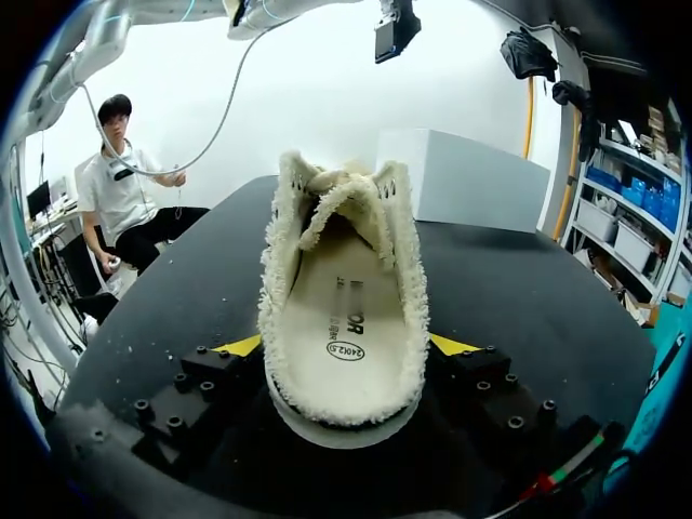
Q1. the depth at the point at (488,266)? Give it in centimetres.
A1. 22.7

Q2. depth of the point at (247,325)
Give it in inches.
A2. 5.4

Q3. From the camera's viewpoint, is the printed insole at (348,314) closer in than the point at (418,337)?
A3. Nope

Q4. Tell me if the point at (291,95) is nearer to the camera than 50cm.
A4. Nope

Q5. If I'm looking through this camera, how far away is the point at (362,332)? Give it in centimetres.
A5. 10.5

